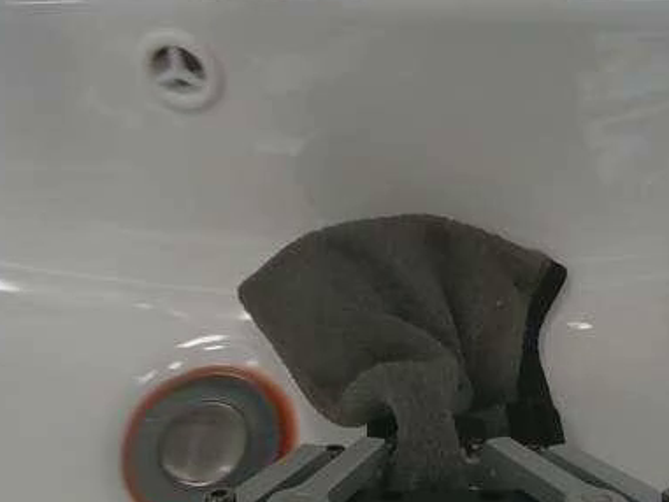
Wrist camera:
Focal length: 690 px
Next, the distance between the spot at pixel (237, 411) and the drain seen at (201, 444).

1.7cm

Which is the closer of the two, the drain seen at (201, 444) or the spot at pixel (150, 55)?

The spot at pixel (150, 55)

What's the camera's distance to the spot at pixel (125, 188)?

24.8cm

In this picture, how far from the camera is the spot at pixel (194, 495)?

23.8cm

